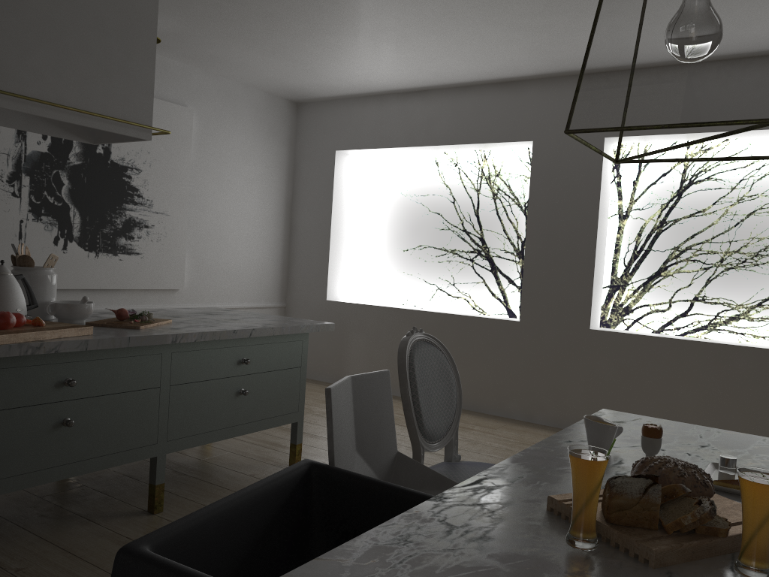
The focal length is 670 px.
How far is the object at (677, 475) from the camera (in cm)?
135.0
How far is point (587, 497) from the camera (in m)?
1.096
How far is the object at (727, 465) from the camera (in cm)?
154.5
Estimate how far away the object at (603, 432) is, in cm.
178.8
